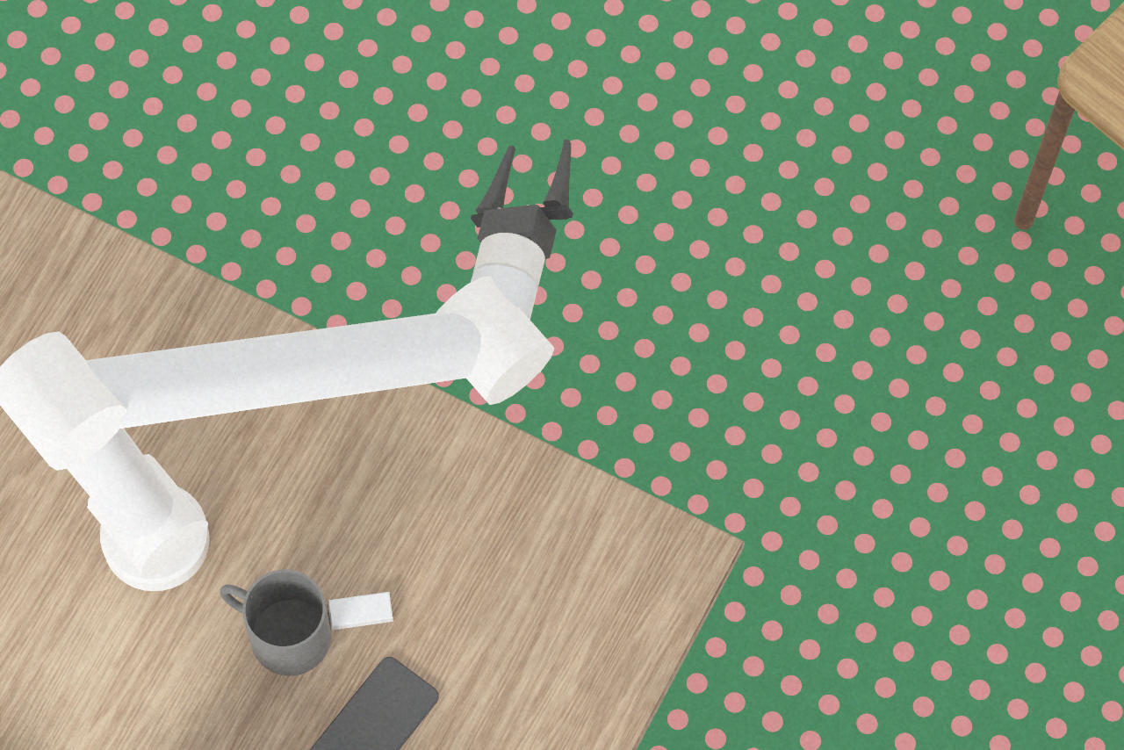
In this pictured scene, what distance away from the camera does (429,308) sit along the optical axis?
4.650 m

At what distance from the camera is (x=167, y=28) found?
189.11 inches

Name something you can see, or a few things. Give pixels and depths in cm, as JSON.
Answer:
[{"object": "mug", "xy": [284, 621], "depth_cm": 355.7}]

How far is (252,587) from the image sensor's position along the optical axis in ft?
11.368

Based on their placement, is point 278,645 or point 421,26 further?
point 421,26

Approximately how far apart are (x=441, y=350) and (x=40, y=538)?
1.975 ft

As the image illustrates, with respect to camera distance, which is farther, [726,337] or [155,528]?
[726,337]

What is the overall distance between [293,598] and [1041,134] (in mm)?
1667

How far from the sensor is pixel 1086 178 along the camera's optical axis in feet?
15.536

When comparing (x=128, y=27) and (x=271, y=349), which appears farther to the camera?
(x=128, y=27)

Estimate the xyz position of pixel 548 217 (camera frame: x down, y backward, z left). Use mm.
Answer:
(-164, -3387, 14)

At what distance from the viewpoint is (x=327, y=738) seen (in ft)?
11.506

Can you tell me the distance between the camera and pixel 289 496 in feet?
11.854

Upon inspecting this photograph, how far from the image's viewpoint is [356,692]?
11.568ft

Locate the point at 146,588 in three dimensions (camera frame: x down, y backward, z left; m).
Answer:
(0.234, -3.562, 0.455)

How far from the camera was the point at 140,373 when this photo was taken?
3.099 meters

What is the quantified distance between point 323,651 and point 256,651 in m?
0.075

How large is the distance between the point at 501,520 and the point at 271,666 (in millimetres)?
304
